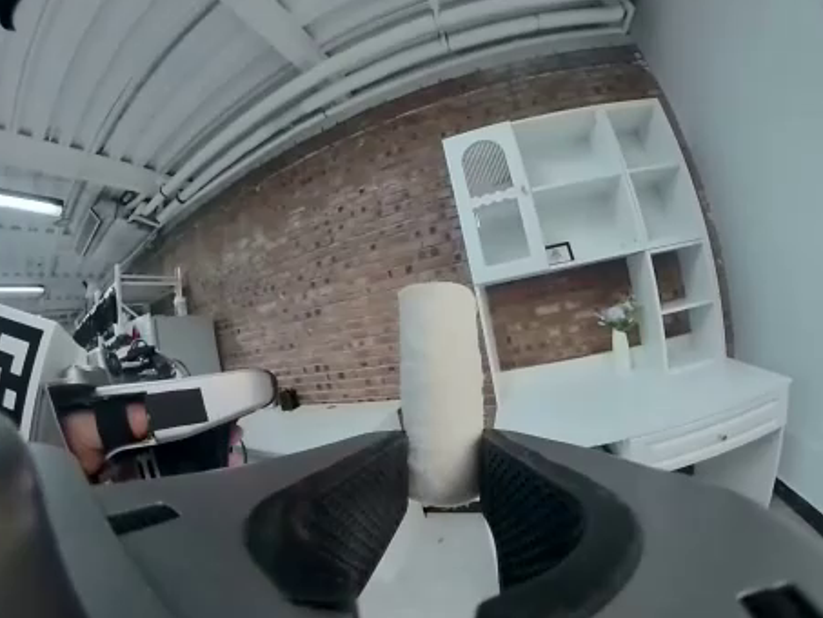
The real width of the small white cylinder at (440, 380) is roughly 3.3 centimeters.
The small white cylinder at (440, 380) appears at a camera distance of 10.3 centimeters.
